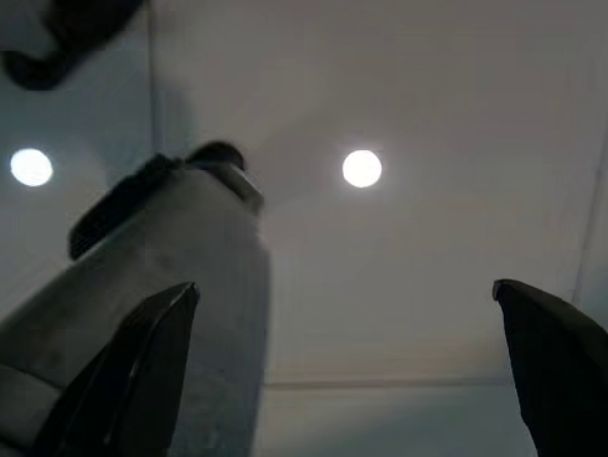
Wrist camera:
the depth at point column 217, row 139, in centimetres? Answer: 59.1 centimetres
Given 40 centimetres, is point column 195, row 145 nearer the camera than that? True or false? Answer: false
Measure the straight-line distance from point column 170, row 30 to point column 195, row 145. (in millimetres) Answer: 132 millimetres
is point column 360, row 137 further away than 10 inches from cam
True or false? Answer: true
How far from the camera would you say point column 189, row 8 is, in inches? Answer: 22.2 inches
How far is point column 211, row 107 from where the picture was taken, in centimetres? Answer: 58.6 centimetres
